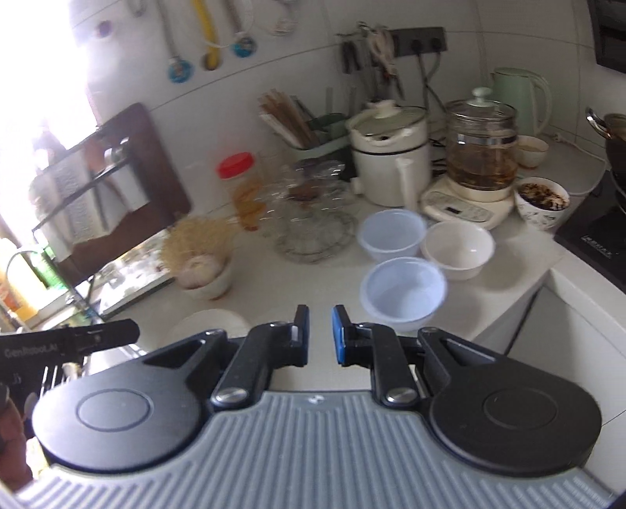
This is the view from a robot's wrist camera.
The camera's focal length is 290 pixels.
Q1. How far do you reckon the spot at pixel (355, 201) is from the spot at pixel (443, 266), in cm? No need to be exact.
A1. 32 centimeters.

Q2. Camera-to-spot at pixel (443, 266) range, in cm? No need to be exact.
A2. 39 centimeters.

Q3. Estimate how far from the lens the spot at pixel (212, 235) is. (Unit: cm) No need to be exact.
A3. 52 centimeters.

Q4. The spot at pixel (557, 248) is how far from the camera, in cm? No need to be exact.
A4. 39 centimeters.

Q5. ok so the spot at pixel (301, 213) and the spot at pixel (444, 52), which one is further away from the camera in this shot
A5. The spot at pixel (444, 52).

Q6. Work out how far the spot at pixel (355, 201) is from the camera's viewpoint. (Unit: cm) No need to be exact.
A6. 66 centimeters.

